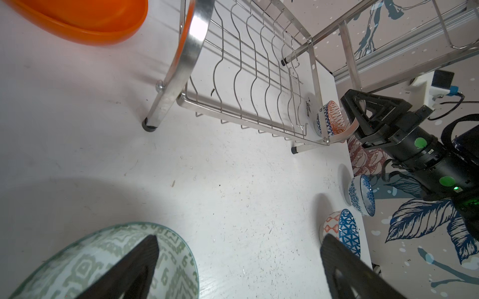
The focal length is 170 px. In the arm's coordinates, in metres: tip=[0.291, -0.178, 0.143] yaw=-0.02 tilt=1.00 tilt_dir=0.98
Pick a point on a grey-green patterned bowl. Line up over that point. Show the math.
Grey-green patterned bowl: at (78, 265)
Going straight down, the gripper lands at: (160, 225)
Error right in the image ≈ -0.063 m
Error up in the image ≈ -0.024 m
Image right, in the arm's axes = (cos(yaw), sin(yaw)) = (cos(-0.02), sin(-0.02)) = (1.000, -0.020)
Image up, in the arm's axes = (-sin(yaw), cos(yaw)) = (0.020, 1.000)
Move = error right · image right + error up · image up = -0.063 · (1.000, -0.020) + (-0.024) · (0.020, 1.000) = (-0.063, -0.023) m
Target = tip + move = (0.291, -0.178) + (-0.063, -0.023) = (0.228, -0.201) m
Length of the move = √((-0.063)² + (-0.023)²) = 0.067 m
Lined up to begin with (within 0.02 m)? 0.067 ≥ 0.02, so no
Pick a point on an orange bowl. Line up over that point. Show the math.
Orange bowl: at (88, 22)
Going straight down, the gripper lands at: (160, 225)
Error right in the image ≈ -0.102 m
Error up in the image ≈ 0.183 m
Image right, in the arm's axes = (cos(yaw), sin(yaw)) = (cos(-0.02), sin(-0.02)) = (1.000, -0.020)
Image up, in the arm's axes = (-sin(yaw), cos(yaw)) = (0.020, 1.000)
Move = error right · image right + error up · image up = -0.102 · (1.000, -0.020) + 0.183 · (0.020, 1.000) = (-0.098, 0.185) m
Target = tip + move = (0.291, -0.178) + (-0.098, 0.185) = (0.193, 0.007) m
Length of the move = √((-0.098)² + 0.185²) = 0.209 m
Lined up to begin with (within 0.02 m)? 0.209 ≥ 0.02, so no
